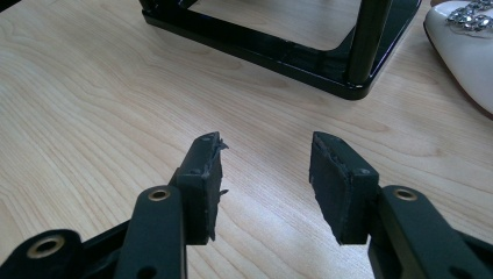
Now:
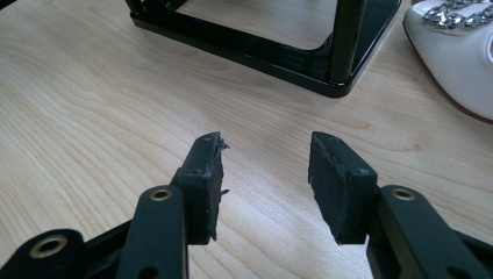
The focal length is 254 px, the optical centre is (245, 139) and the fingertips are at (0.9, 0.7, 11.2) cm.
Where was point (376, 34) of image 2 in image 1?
[395, 35]
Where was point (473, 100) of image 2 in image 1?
out of view
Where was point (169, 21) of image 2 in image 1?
[181, 19]
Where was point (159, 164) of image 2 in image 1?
[172, 164]
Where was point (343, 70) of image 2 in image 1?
[362, 72]
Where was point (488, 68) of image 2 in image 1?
out of view
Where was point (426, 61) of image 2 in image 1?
[448, 63]
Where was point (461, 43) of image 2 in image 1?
[488, 46]
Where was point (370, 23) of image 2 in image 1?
[389, 24]
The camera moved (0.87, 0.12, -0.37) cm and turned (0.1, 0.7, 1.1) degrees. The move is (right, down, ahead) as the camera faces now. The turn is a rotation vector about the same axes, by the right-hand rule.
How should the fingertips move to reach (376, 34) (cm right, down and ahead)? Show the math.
Match in image 1: (395, 35)
Lens distortion: small
Without the rotation = (395, 35) rotated by (-0.1, -0.7, -1.1) degrees = (389, 33)
Shift in x = 389 − 376 = 13 px
Pixels from centre = 389 − 245 = 144 px
Depth = (focal length × move right − pixels from centre × move ahead) / shift = (254 × 0.87 − 144 × (-0.37)) / 13 = (220.98 − (-53.28)) / 13 = 274.26 / 13 = 21.1 cm
Right of the camera = (x − centre x) × depth / focal length = (376 − 245) × 21.1 / 254 = 10.9 cm
Down from the camera = (y − centre y) × depth / focal length = (34 − 139) × 21.1 / 254 = -8.7 cm
From the fingertips = (right, down, depth) − fingertips = (10.9, -8.7, 21.1) − (0.9, 0.7, 11.2) = (10.0, -9.4, 9.9) cm
Between the fingers? no
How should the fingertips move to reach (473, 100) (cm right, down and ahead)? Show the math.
Match in image 1: out of view, so can't triangulate
Depth by eye ≈ 16.2 cm
Right of the camera ≈ 14.7 cm
Down from the camera ≈ -2.5 cm
From the fingertips = (right, down, depth) − fingertips = (14.7, -2.5, 16.2) − (0.9, 0.7, 11.2) = (13.8, -3.2, 5.0) cm
Between the fingers? no
